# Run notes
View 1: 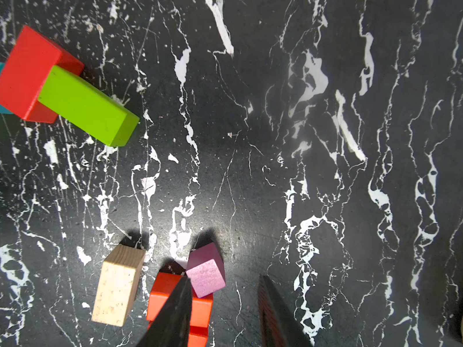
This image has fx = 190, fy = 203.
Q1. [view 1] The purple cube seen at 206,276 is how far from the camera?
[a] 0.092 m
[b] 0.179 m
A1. b

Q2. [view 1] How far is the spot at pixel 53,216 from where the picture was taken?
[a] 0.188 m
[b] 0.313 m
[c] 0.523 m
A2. a

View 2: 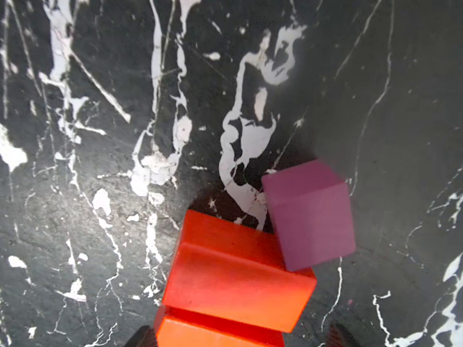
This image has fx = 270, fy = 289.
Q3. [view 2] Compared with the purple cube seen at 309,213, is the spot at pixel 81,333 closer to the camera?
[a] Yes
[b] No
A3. b

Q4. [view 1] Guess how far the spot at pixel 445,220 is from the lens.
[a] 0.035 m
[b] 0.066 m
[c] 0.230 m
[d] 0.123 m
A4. c

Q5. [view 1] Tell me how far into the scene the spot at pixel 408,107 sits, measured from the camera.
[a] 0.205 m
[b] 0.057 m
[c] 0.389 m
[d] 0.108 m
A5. a

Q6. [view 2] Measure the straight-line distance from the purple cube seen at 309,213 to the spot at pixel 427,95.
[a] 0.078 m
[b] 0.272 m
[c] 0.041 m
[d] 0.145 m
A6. a

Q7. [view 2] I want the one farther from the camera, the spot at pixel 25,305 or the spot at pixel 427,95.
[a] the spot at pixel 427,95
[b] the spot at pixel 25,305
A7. b

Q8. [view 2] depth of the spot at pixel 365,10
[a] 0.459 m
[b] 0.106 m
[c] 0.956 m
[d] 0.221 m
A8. b

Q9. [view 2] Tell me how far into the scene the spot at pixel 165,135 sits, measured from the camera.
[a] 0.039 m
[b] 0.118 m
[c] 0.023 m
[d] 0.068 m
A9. b

